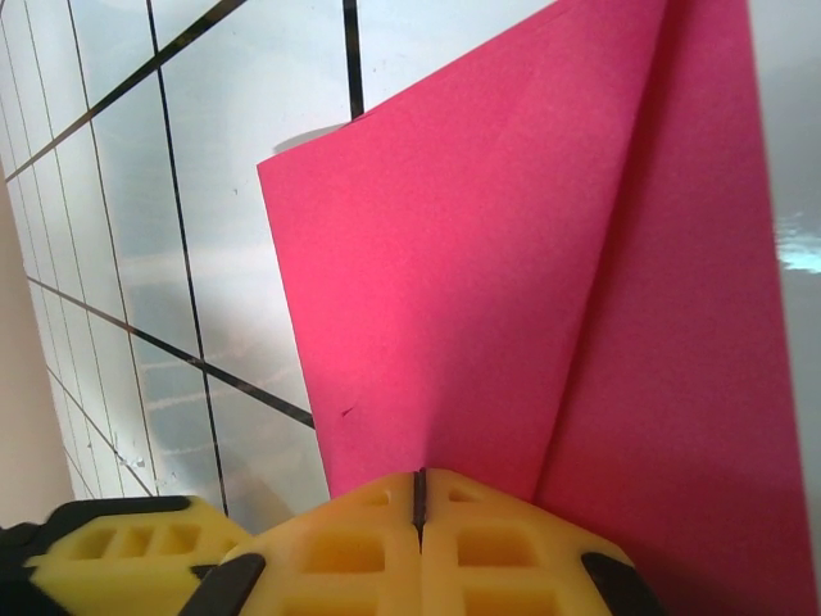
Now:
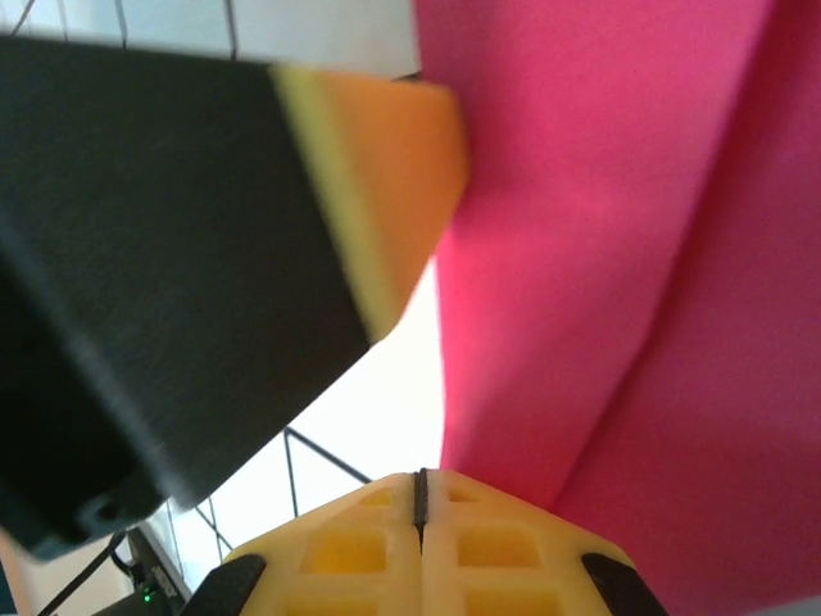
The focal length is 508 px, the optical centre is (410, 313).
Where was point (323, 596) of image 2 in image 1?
on the gripper
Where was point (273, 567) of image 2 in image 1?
on the gripper
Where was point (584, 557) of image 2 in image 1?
on the gripper
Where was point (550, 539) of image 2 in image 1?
on the gripper
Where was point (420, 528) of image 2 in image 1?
on the gripper
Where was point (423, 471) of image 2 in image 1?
on the gripper
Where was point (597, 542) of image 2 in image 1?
on the gripper
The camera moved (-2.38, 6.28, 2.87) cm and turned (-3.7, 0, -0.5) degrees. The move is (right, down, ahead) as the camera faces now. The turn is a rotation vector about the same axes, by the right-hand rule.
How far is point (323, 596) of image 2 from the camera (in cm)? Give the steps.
Same point in image 1: it moves with the camera, so can't triangulate
Depth by eye ≈ 5.8 cm
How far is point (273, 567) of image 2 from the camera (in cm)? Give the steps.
Same point in image 1: it moves with the camera, so can't triangulate
Depth by eye ≈ 6.1 cm
